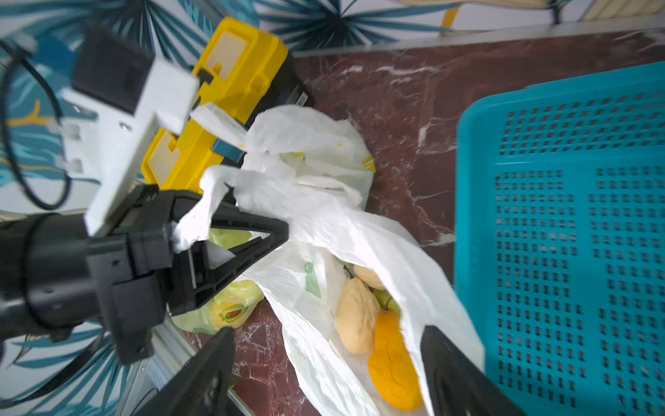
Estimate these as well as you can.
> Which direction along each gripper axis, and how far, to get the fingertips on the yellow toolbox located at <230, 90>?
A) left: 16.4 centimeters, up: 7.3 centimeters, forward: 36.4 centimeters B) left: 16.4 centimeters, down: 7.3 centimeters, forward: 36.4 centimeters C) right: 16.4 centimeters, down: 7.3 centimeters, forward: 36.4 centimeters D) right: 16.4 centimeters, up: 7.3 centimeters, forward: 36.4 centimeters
A
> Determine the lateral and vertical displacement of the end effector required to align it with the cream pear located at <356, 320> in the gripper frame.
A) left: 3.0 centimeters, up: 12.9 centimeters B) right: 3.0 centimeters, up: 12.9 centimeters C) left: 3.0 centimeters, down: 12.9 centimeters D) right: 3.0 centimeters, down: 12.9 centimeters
D
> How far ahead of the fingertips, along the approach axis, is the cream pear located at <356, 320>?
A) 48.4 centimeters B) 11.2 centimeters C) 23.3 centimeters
B
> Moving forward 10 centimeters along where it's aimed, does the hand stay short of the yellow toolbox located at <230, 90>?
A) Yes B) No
A
